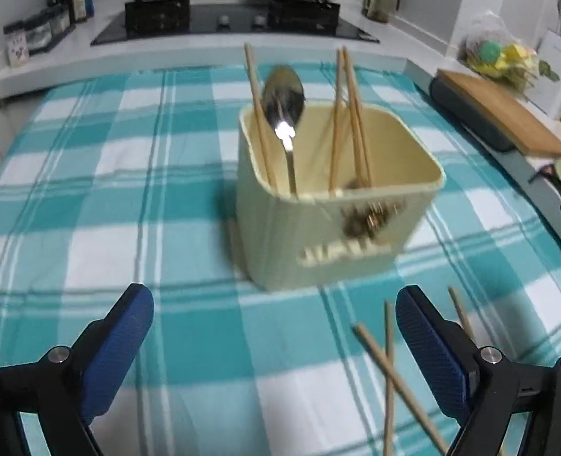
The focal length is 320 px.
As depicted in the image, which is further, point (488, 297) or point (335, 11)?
point (335, 11)

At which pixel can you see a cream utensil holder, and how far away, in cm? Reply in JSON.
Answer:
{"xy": [340, 199], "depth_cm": 20.6}

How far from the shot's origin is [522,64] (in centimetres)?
58.4

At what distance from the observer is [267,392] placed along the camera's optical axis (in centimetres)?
22.9

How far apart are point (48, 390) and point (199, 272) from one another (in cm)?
24.0

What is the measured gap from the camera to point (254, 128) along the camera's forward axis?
26.6cm

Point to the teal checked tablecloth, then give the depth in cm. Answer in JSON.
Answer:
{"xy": [111, 179], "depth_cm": 35.9}

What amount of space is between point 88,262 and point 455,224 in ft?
1.44

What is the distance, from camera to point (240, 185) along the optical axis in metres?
0.29

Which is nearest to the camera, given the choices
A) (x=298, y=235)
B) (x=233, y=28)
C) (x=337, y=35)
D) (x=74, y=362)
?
(x=74, y=362)

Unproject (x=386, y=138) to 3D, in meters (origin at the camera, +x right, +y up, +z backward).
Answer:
(0.108, 0.090, -0.303)

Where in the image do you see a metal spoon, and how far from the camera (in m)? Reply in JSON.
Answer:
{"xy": [286, 106], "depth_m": 0.262}

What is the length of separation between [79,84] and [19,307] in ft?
1.65

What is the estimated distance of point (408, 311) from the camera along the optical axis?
10.7 centimetres

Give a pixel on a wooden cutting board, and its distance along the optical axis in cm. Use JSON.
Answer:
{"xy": [502, 112], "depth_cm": 49.2}

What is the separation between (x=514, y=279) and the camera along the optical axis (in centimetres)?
32.5

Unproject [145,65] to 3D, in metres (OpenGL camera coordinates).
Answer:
(-0.278, 0.330, -0.549)

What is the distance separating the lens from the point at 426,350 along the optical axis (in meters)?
0.09

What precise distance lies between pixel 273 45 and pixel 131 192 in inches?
18.06

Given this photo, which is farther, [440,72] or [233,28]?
[233,28]

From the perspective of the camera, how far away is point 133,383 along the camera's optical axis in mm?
215
